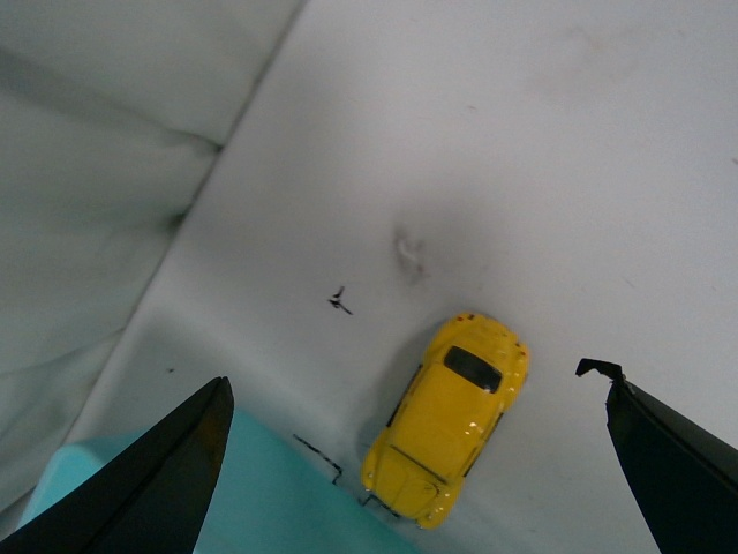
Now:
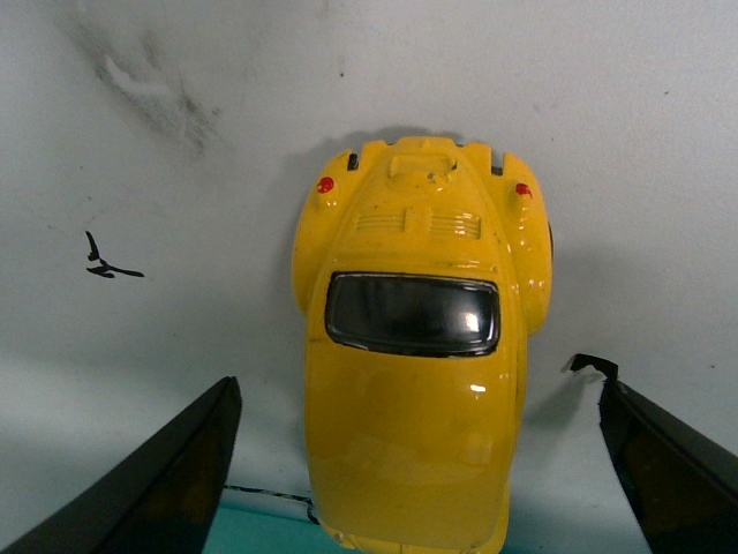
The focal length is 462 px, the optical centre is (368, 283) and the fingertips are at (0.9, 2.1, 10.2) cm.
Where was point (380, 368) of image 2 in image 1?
[455, 379]
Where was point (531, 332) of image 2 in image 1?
[504, 408]
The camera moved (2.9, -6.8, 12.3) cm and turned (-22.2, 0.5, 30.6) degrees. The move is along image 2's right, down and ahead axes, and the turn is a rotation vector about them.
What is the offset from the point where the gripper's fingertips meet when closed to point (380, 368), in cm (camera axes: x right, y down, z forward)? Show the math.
In image 1: (455, 379)
Lens distortion: small
With the camera's turn undone = (455, 379) rotated by (22.2, -0.5, -30.6) degrees = (442, 148)
Disparity in y = 148 - 368 = -220 px
Pixels from centre = 148 - 283 = -135 px
Depth = (focal length * move down - pixels from centre * move ahead) / disparity = (462 * (-6.8) - (-135) * 12.3) / (-220) = (-3141.6 - (-1660.5)) / (-220) = -1481.1 / (-220) = 6.7 cm
Right of the camera = (x - centre x) * depth / focal length = (380 - 368) * 6.7 / 462 = 0.2 cm
Down from the camera = (y - centre y) * depth / focal length = (368 - 283) * 6.7 / 462 = 1.2 cm
From the fingertips = (right, down, depth) - fingertips = (0.2, 1.2, 6.7) - (0.9, 2.1, 10.2) = (-0.7, -0.9, -3.5) cm
Would closing now pinch that exact spot? no
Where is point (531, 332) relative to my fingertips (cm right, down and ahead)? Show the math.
In image 1: (504, 408)
Lens distortion: small
With the camera's turn undone = (504, 408) rotated by (22.2, -0.5, -30.6) degrees = (497, 149)
Disparity in y = 149 - 332 = -183 px
Pixels from centre = 149 - 283 = -134 px
Depth = (focal length * move down - pixels from centre * move ahead) / disparity = (462 * (-6.8) - (-134) * 12.3) / (-183) = (-3141.6 - (-1648.2)) / (-183) = -1493.4 / (-183) = 8.2 cm
Right of the camera = (x - centre x) * depth / focal length = (531 - 368) * 8.2 / 462 = 2.9 cm
Down from the camera = (y - centre y) * depth / focal length = (332 - 283) * 8.2 / 462 = 0.9 cm
From the fingertips = (right, down, depth) - fingertips = (2.9, 0.9, 8.2) - (0.9, 2.1, 10.2) = (2.0, -1.2, -2.0) cm
Would closing now pinch that exact spot? no
